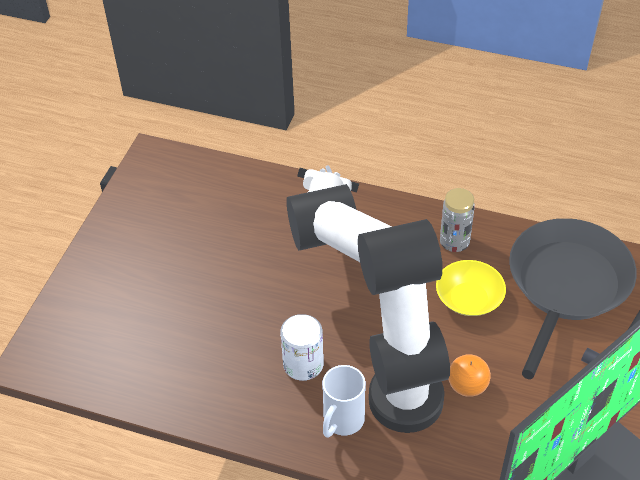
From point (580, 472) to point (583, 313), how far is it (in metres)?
0.340

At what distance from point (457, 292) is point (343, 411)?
1.271ft

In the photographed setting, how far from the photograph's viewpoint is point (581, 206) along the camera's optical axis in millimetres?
3317

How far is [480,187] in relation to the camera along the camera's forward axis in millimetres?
3378

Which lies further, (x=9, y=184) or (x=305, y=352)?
(x=9, y=184)

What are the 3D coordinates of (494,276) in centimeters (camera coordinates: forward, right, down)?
(203.7, 33.5, 7.0)

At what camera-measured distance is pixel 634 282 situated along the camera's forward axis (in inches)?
78.63

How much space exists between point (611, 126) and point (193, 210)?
1.855 m

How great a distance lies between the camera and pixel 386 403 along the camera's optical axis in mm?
1851

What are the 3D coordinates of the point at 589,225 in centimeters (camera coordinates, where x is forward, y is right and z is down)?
(209.6, 53.3, -2.9)

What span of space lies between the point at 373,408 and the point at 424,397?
0.302 ft

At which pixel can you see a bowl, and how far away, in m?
[471, 287], 2.049 m

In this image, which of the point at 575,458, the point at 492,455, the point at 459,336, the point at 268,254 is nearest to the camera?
the point at 575,458

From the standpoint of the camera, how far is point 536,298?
2.029m

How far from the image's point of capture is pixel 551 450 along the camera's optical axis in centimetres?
154.8

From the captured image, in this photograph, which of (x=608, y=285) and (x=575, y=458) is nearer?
(x=575, y=458)

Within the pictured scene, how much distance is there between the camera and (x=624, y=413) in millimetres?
1732

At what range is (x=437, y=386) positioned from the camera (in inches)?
73.65

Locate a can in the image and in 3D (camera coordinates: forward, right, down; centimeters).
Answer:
[302, 347], at (184.3, -3.0, 18.7)
